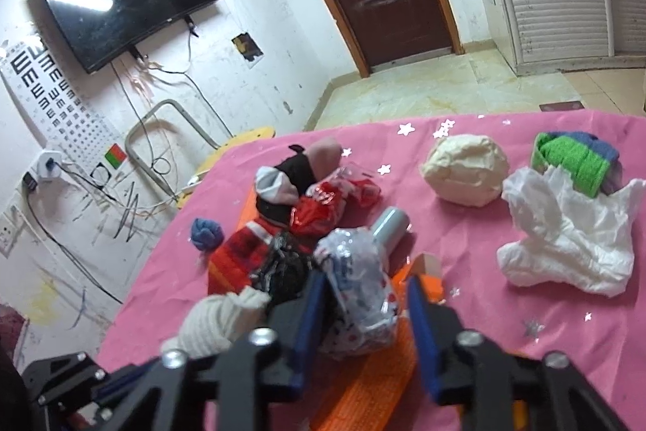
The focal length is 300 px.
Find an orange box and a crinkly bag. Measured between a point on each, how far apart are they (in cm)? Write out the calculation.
Orange box: pixel (364, 410), depth ≈ 10.9 cm
Crinkly bag: pixel (359, 289), depth ≈ 11.5 cm
Gap across the image ≈ 5.6 cm
Depth gap = 11.5 - 10.9 = 0.6 cm
Total distance = sqrt(gap across the image^2 + depth gap^2) = sqrt(5.6^2 + 0.6^2) = 5.6 cm
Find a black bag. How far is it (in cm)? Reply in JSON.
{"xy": [282, 270], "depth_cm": 13.8}
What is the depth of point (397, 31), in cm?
208.5
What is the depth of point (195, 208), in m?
0.34
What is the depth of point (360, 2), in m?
1.93
